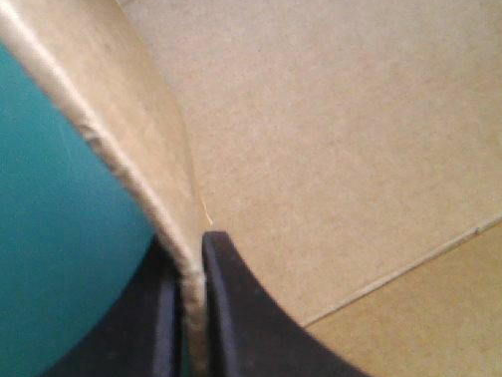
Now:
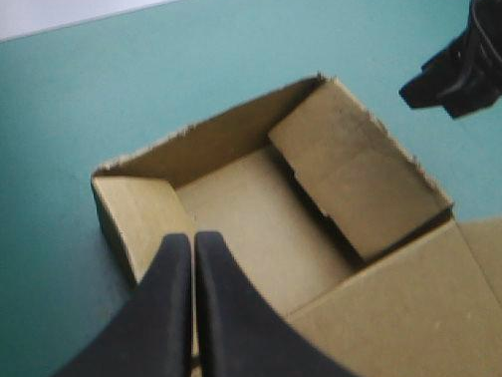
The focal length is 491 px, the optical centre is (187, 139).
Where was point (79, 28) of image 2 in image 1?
out of view
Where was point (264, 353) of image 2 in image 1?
on the gripper
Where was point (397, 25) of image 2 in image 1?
out of view
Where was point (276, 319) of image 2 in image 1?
on the gripper
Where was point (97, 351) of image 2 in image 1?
on the gripper
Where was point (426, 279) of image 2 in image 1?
out of view
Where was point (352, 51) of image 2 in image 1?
out of view
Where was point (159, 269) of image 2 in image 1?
on the gripper
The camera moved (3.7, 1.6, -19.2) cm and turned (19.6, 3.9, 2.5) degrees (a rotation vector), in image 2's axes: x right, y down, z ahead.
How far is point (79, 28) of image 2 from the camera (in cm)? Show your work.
Match in image 1: out of view, so can't triangulate
Depth by eye ≈ 68.2 cm
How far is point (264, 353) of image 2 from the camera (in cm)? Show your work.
Match in image 1: it moves with the camera, so can't triangulate
Depth by eye ≈ 6.9 cm
